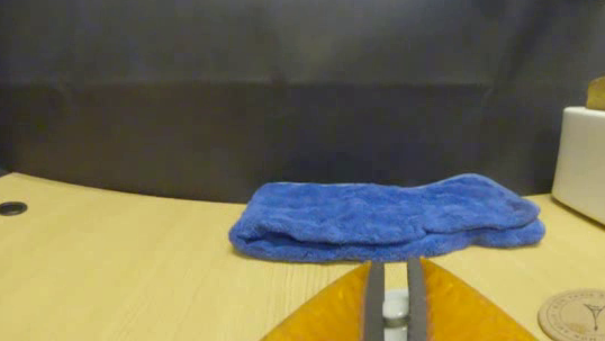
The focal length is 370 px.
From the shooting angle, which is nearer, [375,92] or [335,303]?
[335,303]

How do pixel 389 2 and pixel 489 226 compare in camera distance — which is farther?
pixel 389 2

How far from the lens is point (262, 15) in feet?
1.473

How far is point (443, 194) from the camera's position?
0.472 meters

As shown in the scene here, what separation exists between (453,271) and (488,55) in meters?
0.357

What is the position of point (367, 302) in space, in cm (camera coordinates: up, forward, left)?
(-4.9, 10.8, -1.8)

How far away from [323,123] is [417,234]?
0.216 m

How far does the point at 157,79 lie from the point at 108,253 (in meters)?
0.280

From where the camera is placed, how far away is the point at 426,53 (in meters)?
0.453

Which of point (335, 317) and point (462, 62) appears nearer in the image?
point (335, 317)

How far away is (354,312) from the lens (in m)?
0.104

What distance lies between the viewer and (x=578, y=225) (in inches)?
15.09

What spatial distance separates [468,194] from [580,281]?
23.0cm

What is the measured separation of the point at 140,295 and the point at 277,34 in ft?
1.290

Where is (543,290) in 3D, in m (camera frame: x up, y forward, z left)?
(-0.139, 0.262, -0.209)

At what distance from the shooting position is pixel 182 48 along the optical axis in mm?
465

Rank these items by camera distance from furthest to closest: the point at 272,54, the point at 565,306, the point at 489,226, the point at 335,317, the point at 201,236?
1. the point at 272,54
2. the point at 201,236
3. the point at 489,226
4. the point at 565,306
5. the point at 335,317

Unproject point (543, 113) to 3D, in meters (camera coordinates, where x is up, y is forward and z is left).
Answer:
(0.094, 0.474, -0.383)

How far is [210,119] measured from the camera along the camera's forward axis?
0.497 metres

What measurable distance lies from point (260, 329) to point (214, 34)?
411 millimetres

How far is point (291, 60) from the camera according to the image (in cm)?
46.6

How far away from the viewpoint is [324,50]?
0.459 meters

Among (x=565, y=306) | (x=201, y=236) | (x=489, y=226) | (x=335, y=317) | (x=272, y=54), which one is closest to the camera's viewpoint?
(x=335, y=317)
